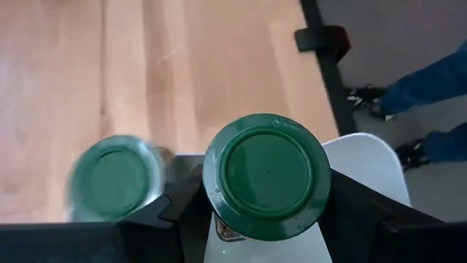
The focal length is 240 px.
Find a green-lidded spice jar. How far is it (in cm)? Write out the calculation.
Position in the image: (266, 174)
Edge pixels: (202, 177), (331, 177)
Apparent size = 331 - 202 = 129 px
Physical size ≈ 4.3 cm
Distance = focal length × physical size / apparent size = 240 × 4.3 / 129 = 8.0 cm
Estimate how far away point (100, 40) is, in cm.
25.7
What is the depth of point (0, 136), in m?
0.224
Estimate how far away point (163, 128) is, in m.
0.231
